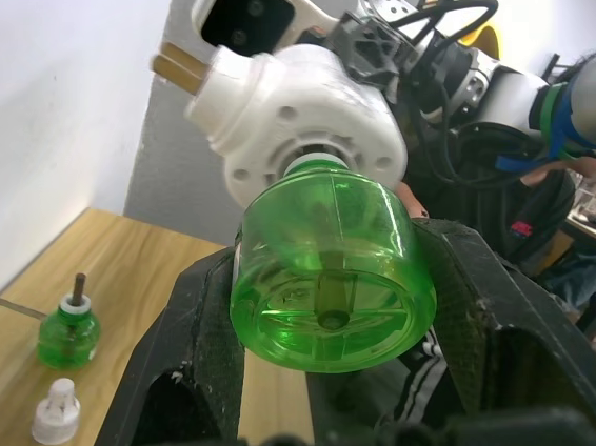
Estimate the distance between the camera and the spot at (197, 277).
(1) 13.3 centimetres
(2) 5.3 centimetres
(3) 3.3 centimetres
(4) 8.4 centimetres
4
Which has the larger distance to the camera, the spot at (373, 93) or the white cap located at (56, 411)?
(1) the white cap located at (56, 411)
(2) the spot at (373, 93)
1
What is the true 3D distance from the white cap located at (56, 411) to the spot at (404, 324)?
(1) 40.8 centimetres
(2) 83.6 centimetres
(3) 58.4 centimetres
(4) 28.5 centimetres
4
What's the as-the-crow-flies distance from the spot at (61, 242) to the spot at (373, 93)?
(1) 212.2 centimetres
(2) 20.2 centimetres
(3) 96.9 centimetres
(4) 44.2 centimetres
4
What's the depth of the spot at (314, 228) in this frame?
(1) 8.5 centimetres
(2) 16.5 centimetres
1
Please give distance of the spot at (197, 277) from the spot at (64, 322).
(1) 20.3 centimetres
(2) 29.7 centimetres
2
